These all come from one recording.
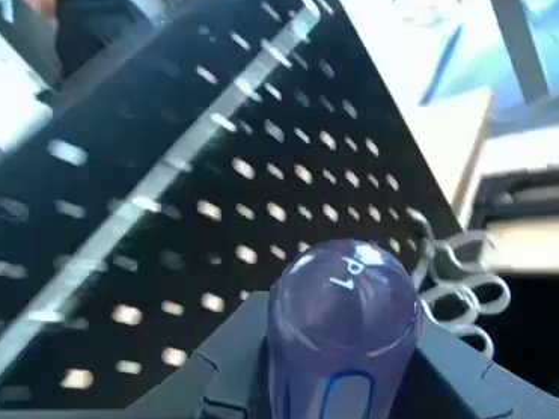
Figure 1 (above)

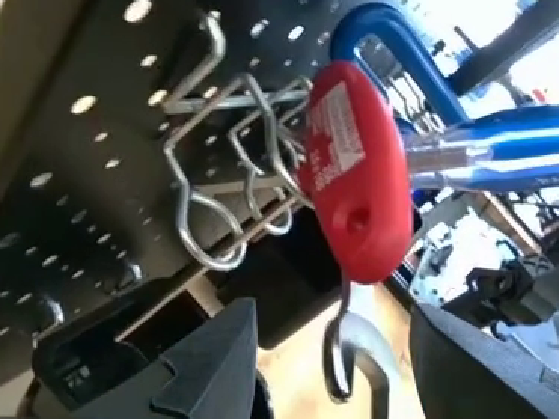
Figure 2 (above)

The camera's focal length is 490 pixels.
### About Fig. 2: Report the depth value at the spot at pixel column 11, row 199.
0.122 m

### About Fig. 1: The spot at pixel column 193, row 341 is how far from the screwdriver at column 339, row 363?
0.118 m

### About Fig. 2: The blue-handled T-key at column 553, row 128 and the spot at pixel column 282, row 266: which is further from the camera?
the spot at pixel column 282, row 266

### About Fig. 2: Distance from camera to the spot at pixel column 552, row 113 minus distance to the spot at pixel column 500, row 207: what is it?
-1.835 m

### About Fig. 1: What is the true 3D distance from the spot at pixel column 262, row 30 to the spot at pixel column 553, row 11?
3.067 m

